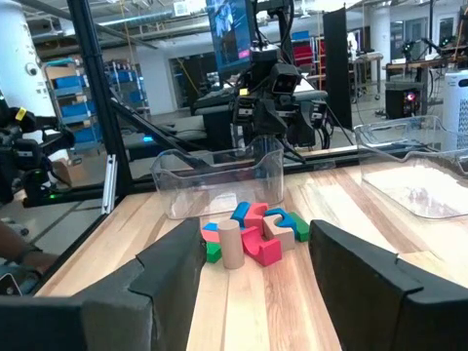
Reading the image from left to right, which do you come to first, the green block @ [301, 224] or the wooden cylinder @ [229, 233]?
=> The wooden cylinder
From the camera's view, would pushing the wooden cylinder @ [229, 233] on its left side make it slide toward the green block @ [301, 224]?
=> Yes
